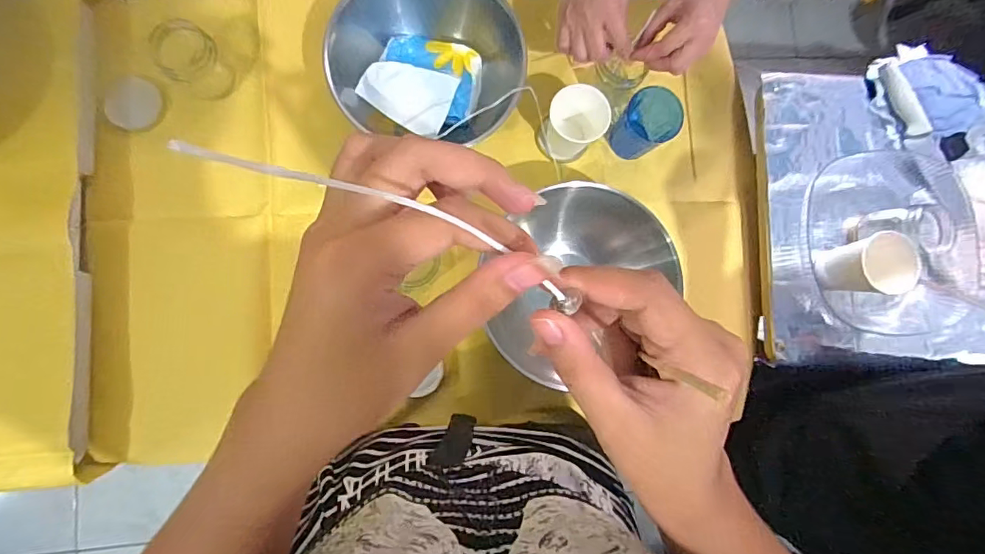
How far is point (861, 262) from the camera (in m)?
0.594
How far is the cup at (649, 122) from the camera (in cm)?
66.5
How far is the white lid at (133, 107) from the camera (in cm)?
65.4
